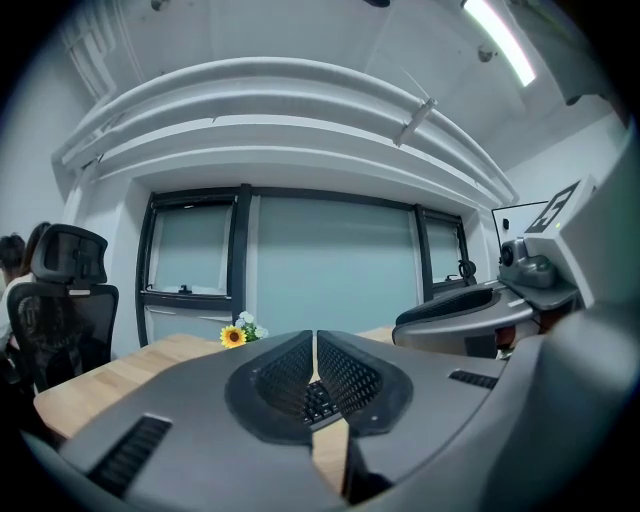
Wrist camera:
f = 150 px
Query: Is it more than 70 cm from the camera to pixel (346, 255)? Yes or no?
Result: yes
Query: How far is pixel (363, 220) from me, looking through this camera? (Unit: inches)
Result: 50.0 in.
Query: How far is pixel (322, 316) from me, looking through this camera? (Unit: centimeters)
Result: It's 110.5 cm away.
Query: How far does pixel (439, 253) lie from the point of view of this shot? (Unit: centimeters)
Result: Maybe 137.5 cm.
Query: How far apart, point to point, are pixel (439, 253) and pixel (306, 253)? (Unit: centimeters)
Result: About 143.2 cm apart.
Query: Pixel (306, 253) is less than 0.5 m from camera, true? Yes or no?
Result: no
